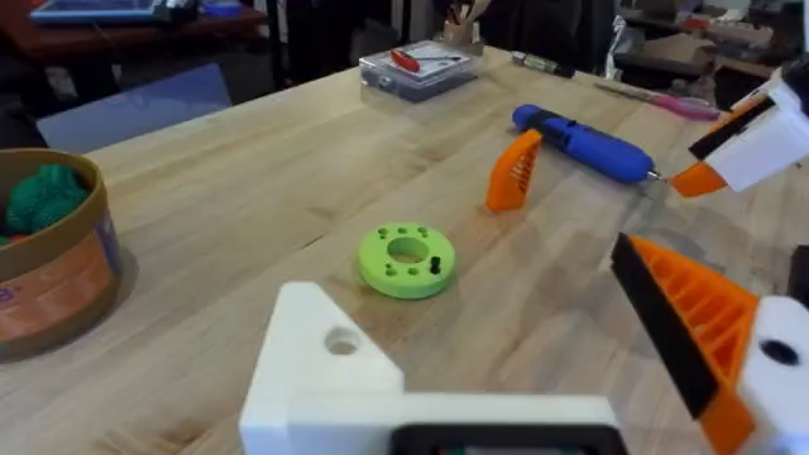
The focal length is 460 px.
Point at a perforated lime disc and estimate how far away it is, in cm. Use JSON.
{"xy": [406, 258], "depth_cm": 43.5}
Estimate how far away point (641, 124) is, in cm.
74.2
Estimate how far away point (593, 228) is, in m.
0.503
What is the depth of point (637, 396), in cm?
33.7
